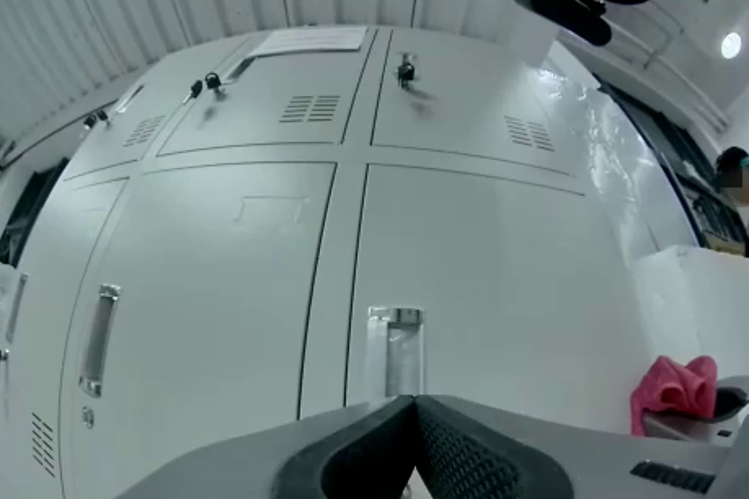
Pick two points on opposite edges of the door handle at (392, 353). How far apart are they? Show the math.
Actual size: about 4.1 cm
Opposite edges: (366, 353), (423, 353)
Size in the image = 423 - 366 = 57 px
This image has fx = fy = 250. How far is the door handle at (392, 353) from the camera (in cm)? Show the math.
Distance from the camera = focal length * actual size / size in the image = 250 * 4.1 / 57 = 18.0 cm
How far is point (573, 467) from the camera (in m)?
0.050
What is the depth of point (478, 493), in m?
0.061
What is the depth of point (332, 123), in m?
0.256
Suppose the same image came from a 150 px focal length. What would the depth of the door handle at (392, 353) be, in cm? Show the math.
Distance from the camera = focal length * actual size / size in the image = 150 * 4.1 / 57 = 10.8 cm
